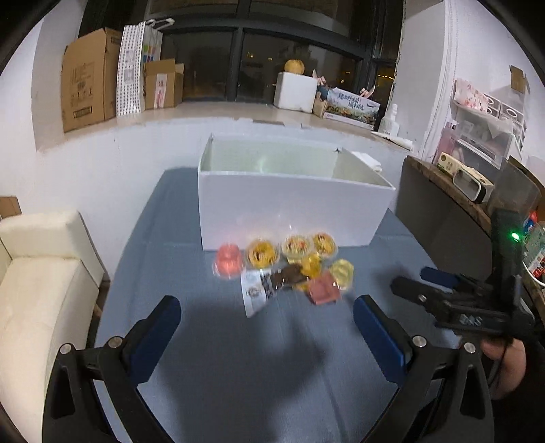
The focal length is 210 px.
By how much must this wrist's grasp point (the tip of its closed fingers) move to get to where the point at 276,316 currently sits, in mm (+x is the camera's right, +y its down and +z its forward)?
(9, 58, 100)

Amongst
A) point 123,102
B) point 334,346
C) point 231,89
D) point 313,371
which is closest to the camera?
point 313,371

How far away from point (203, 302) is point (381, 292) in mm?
251

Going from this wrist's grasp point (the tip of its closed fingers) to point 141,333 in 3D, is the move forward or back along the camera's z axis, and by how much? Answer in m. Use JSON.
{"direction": "back", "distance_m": 0.062}

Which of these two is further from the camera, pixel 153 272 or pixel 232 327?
pixel 153 272

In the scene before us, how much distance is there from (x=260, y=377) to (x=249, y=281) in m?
0.12

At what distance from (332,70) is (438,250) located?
1299 millimetres

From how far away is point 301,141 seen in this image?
40.9 cm

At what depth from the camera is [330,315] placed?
238 mm

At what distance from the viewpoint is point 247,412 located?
142 mm

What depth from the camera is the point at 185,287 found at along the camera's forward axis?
0.786ft

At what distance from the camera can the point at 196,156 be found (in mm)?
525

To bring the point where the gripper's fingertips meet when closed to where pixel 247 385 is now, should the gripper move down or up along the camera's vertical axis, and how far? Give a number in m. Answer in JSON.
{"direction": "down", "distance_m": 0.109}

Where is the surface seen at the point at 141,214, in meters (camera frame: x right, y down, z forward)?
(-0.237, -0.040, 0.338)

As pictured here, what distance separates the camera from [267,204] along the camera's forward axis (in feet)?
0.85

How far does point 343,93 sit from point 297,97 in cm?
21.1

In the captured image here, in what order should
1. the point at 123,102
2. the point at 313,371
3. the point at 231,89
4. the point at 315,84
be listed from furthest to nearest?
the point at 231,89 → the point at 315,84 → the point at 123,102 → the point at 313,371

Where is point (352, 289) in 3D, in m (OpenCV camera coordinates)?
(0.119, 0.076, 0.273)

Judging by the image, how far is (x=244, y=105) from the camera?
2.529ft

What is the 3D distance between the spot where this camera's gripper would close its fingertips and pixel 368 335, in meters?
0.07

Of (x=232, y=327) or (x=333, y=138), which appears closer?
(x=232, y=327)

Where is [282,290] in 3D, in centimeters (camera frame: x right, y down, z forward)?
(1.8, 6.9, 25.9)

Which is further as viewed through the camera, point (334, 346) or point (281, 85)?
point (281, 85)

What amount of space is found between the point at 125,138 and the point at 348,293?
2.082 ft

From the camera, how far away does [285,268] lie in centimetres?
25.4

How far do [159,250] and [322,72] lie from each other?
3.853ft

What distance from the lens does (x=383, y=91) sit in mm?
805
